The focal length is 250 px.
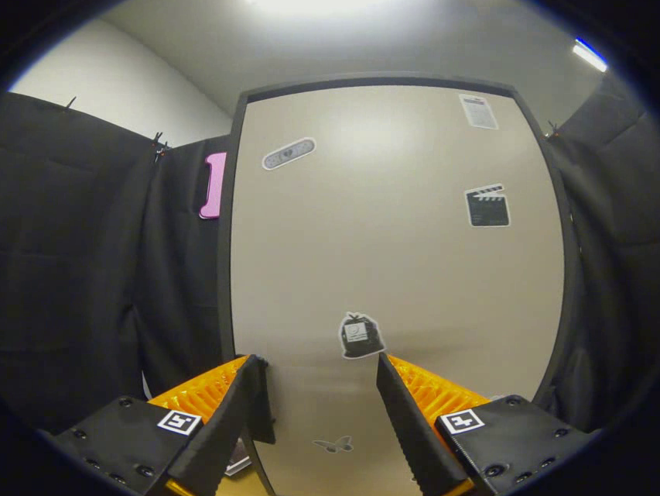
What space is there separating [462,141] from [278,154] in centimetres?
20.8

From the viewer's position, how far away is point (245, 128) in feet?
0.899

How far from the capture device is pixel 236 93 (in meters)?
2.116

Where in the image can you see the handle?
[265,404]

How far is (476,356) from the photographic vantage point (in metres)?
0.196

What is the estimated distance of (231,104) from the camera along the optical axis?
229.6 cm

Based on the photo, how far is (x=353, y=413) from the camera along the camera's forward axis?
0.699 ft

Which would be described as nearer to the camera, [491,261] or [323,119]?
[491,261]

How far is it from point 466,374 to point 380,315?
0.406 feet

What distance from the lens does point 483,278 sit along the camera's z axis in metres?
0.204

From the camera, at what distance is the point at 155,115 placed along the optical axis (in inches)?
62.23

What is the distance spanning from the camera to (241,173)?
0.872ft

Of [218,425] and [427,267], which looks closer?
[218,425]

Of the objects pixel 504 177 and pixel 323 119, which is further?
pixel 323 119

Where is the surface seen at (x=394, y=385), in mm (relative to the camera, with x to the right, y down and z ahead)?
(36, 82, 109)

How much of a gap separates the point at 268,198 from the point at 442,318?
0.225 meters

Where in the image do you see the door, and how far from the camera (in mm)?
[394, 280], 222 mm

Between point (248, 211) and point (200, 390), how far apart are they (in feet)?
0.696

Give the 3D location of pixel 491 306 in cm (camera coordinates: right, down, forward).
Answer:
(16.0, 6.3, 19.9)
